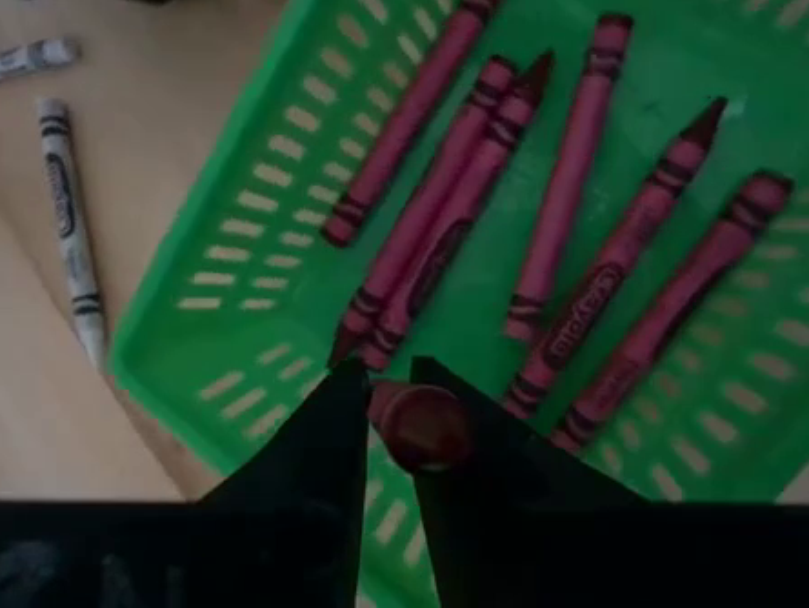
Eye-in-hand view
The lateral move that lines the hand up with the white crayon at 51,53 is 4.2 in left.
With respect to the fingers, the green tray at 771,28 is located on the right.
Ignoring sideways offset, the white crayon at 51,53 is ahead of the fingertips along the tool axis by 4.4 in.
The TCP, moving up or down in the tool frame to center on the green tray at 771,28, needs to go 2.6 in up.
In the pointing direction, the distance still to close between the jaws and the green tray at 771,28 is 1.8 in.
Aligning the fingers with the white crayon at 51,53, as seen in the wrist camera, takes a vertical move of 2.4 in up.
